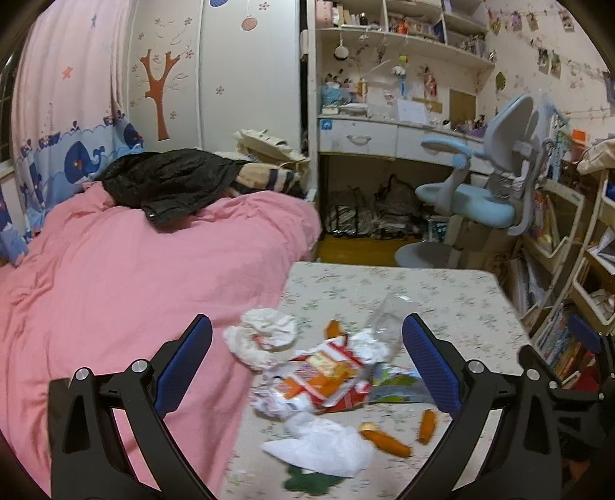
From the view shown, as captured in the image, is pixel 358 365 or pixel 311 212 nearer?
pixel 358 365

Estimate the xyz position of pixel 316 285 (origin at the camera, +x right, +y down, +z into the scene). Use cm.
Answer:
(2.1, 7.0, 47.0)

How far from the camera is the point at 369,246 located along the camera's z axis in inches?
58.98

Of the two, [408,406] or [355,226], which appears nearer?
[408,406]

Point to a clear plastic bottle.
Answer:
[384, 323]

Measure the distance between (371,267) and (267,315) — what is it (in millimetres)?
276

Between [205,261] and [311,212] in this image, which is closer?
[205,261]

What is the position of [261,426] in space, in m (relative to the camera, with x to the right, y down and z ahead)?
(-0.054, 0.213, 0.223)

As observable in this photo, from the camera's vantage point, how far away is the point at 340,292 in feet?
1.481

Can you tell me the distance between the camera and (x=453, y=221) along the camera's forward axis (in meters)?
1.247

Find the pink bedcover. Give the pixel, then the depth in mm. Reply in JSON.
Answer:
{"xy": [115, 289], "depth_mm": 322}

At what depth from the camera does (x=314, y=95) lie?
0.971 metres

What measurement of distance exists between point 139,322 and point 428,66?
2.054m

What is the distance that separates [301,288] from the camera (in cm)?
46.1

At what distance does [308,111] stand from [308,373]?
1.140 meters

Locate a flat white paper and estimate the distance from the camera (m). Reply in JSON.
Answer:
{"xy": [323, 446], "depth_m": 0.202}

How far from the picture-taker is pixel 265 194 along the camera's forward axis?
2.386ft

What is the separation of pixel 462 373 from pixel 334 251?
4.582 ft

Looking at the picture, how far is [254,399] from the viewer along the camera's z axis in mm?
227

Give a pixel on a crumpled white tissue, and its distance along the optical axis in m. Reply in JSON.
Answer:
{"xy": [265, 331], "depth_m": 0.326}

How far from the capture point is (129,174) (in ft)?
2.831

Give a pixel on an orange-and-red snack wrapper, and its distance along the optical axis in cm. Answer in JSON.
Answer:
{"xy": [327, 377], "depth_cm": 24.6}
